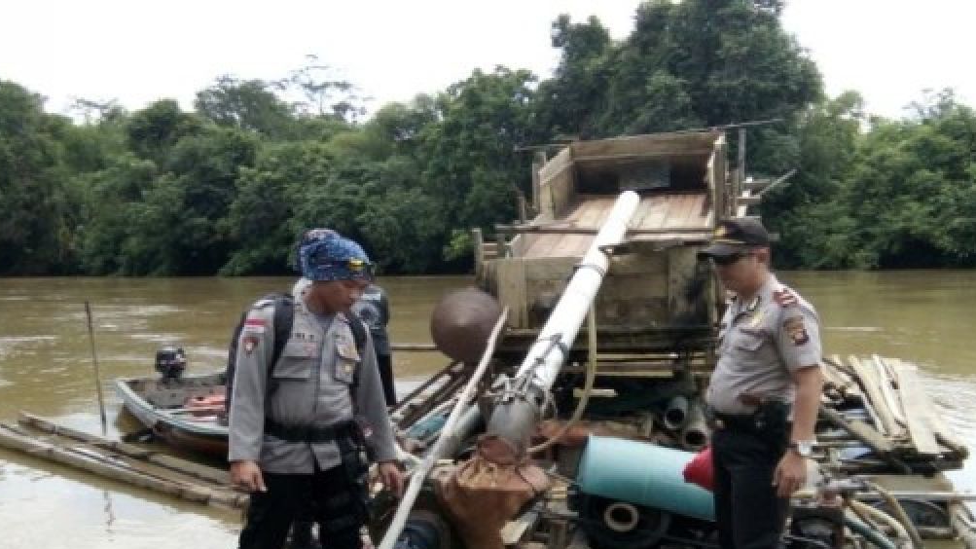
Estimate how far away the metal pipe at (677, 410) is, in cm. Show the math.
Endpoints: (675, 395), (675, 430)
True span ≈ 25.6 cm
Span in the image = 430 − 395 = 35 px
Focal length ≈ 950 px
Depth = focal length × true span ÷ span in the image = 950 × 25.6 ÷ 35 = 694.9 cm
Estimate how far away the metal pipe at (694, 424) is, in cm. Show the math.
Endpoints: (697, 404), (696, 450)
True span ≈ 32.5 cm
Span in the image = √((697 − 696)² + (450 − 404)²) = 46 px
Depth = focal length × true span ÷ span in the image = 950 × 32.5 ÷ 46 = 671.2 cm
